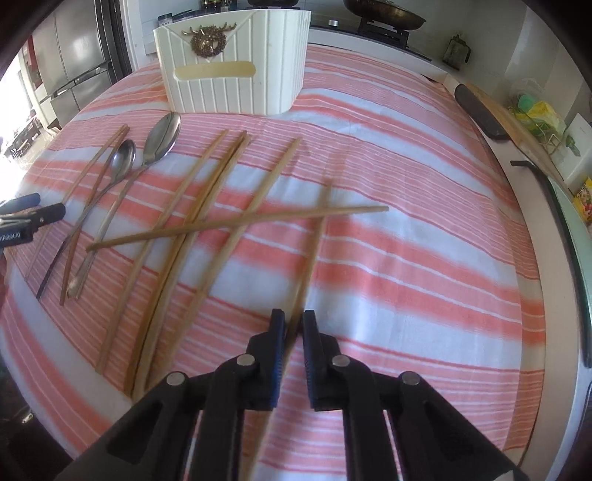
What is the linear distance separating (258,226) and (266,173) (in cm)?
5.2

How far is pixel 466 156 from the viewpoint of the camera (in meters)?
0.227

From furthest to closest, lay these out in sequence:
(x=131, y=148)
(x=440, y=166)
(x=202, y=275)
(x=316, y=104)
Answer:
(x=316, y=104), (x=440, y=166), (x=131, y=148), (x=202, y=275)

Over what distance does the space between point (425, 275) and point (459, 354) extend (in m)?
0.066

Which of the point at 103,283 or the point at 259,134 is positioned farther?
the point at 259,134

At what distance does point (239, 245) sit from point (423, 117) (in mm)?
332

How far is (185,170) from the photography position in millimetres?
172

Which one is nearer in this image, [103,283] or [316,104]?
[103,283]

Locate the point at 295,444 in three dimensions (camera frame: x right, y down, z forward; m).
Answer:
(0.002, 0.102, 0.092)

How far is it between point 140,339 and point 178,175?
13.4 centimetres

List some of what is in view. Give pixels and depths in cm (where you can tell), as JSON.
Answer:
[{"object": "cream ribbed holder", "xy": [236, 63]}, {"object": "crossing chopstick", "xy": [236, 224], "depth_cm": 15.1}, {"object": "blurred chopstick", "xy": [315, 252], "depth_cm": 14.6}, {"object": "striped cloth", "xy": [407, 259], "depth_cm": 14.8}]

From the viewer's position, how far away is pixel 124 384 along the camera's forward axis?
0.311ft

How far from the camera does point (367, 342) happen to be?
0.121 meters

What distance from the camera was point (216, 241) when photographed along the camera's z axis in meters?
0.145

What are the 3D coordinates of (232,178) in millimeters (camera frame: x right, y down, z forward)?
(-47, -62, 170)

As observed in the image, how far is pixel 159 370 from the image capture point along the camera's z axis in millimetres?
104

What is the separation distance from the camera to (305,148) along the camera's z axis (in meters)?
0.191

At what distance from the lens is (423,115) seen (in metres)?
0.259
